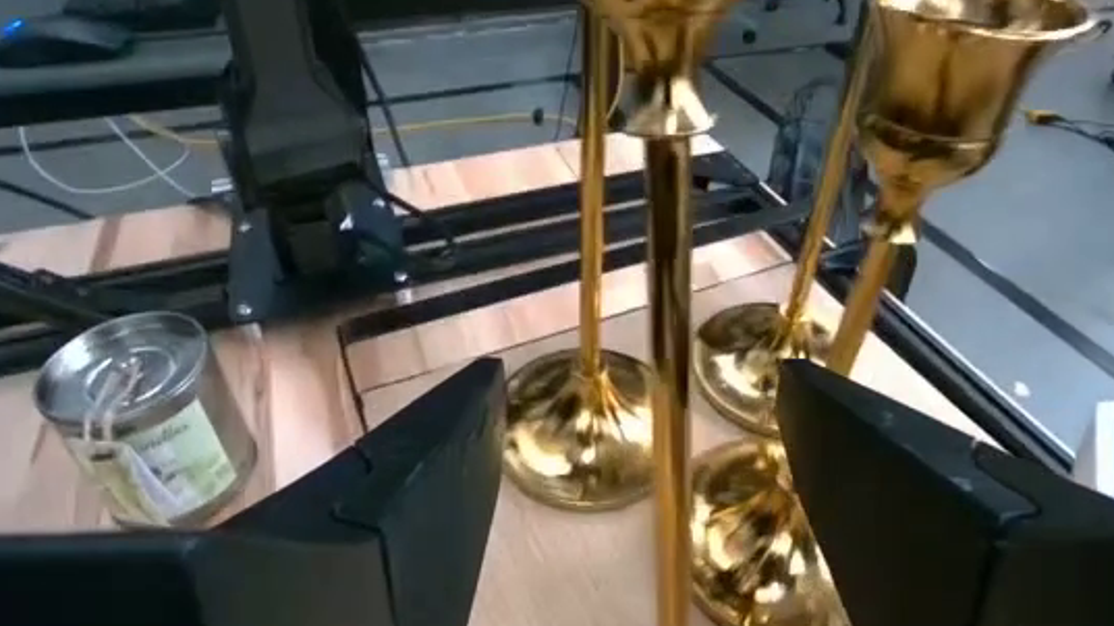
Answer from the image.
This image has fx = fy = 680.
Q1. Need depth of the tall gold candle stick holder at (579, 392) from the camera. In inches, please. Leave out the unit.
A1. 8.7

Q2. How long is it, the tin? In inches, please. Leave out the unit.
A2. 4.5

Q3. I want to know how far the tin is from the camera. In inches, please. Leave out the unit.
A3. 12.3

